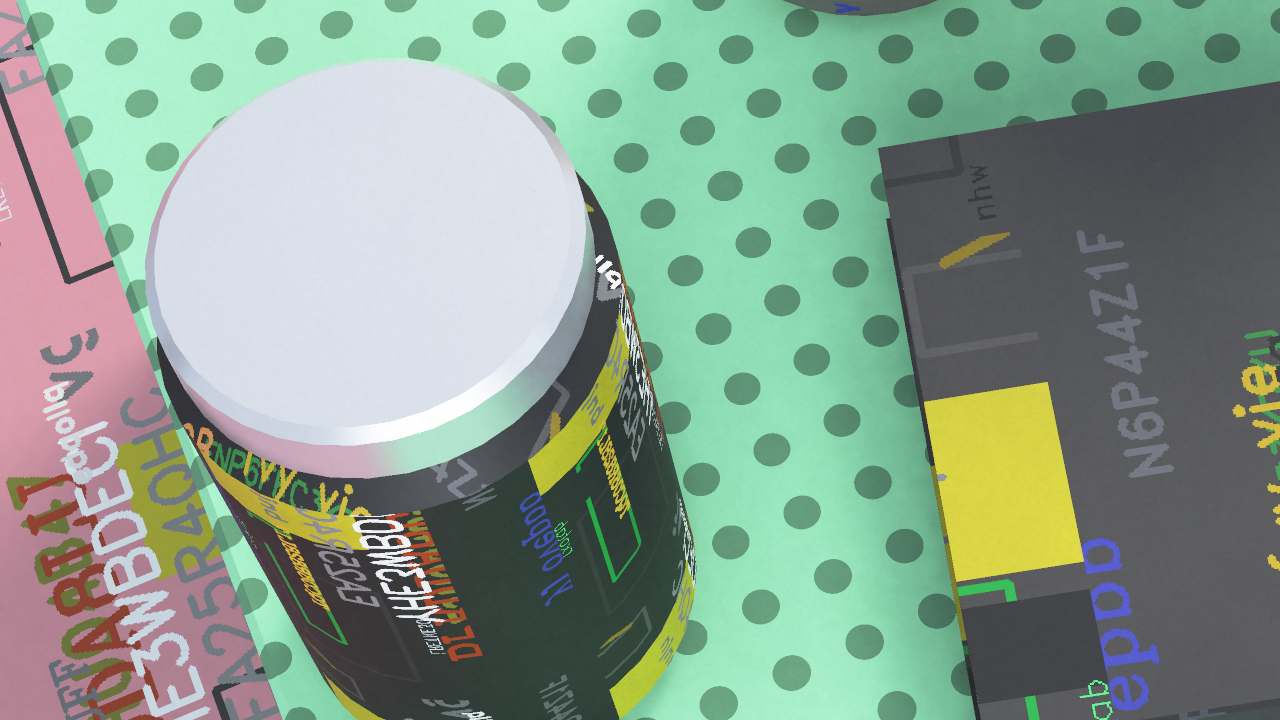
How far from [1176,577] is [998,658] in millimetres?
34

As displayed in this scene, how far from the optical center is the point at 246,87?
0.66 m

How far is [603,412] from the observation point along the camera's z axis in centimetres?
49.5

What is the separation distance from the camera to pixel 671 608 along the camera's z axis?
0.57 metres

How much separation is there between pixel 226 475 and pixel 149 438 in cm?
100.4

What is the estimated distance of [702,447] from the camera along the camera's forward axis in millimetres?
604

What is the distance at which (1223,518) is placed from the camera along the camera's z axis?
554 mm

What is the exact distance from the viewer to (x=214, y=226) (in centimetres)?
48.5

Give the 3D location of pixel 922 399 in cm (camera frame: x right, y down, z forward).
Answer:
(5.4, 0.8, 60.2)

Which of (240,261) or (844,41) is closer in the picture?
(240,261)

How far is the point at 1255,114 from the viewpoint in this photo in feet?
1.94

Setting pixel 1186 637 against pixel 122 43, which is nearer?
pixel 1186 637

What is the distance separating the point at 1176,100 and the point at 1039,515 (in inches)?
3.56

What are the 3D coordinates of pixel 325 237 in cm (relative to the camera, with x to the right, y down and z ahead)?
(-4.8, -1.9, 48.1)

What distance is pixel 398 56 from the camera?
0.66 meters

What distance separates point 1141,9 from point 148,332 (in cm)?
21.1
